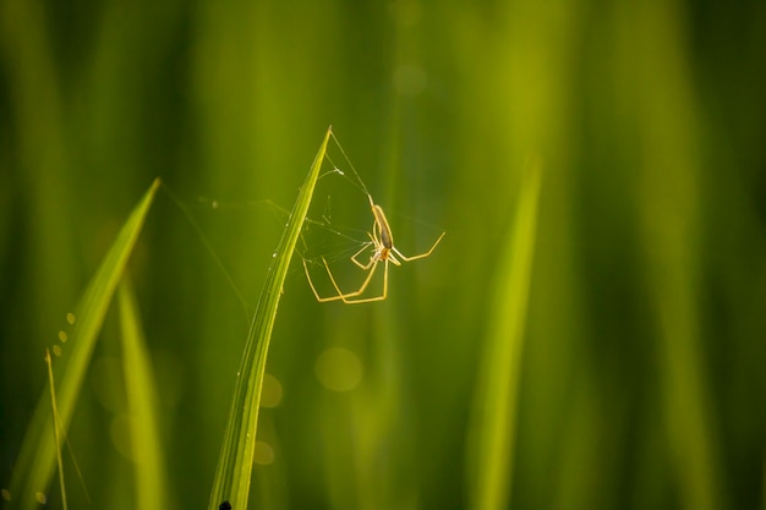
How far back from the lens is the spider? Around 186 millimetres
